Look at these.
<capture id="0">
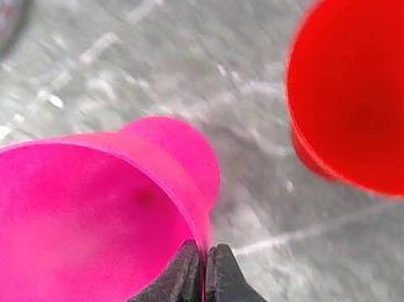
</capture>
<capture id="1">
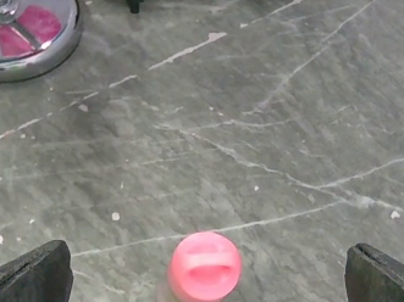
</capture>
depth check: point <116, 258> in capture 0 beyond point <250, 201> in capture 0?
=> No
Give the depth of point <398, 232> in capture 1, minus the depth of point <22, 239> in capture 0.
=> 11.1 inches
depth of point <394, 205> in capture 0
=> 12.5 inches
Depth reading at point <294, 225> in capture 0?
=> 12.8 inches
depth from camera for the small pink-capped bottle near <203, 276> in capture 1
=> 10.7 inches
